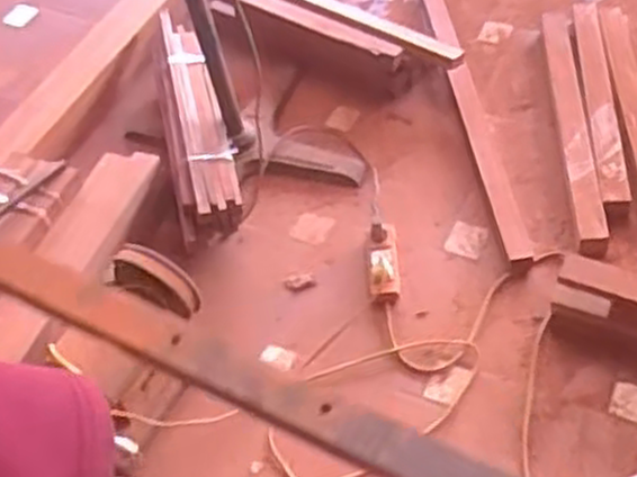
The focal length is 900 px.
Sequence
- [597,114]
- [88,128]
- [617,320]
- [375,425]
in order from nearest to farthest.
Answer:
[375,425], [617,320], [597,114], [88,128]

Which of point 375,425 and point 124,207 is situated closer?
point 375,425

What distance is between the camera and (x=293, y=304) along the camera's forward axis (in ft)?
5.616

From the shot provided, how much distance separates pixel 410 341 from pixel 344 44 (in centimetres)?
69.8

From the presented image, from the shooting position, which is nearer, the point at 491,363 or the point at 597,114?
the point at 491,363

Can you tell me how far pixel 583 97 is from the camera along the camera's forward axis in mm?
1909

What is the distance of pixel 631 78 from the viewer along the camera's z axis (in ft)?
6.260

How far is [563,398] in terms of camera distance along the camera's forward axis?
4.971 feet

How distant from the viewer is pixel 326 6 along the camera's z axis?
6.747ft

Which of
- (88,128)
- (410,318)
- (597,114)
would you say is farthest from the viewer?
(88,128)

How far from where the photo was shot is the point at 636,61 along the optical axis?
1.941 meters

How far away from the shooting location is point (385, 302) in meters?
1.667

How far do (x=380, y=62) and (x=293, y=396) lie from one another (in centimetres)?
143.5

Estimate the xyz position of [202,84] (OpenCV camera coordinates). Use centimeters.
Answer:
(-25.8, -34.5, 201.3)

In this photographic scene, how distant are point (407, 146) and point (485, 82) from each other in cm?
25.9

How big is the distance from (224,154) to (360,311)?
41.6 cm

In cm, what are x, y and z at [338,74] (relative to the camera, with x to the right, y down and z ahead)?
(4.5, -37.1, 201.0)

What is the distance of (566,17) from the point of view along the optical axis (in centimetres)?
207.6

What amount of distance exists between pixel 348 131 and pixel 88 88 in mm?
593

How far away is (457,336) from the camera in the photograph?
1.616 m

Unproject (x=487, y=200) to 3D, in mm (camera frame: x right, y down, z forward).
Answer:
(338, -75, 1765)

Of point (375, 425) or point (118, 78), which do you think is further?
point (118, 78)

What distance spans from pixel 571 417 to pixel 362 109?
839 millimetres
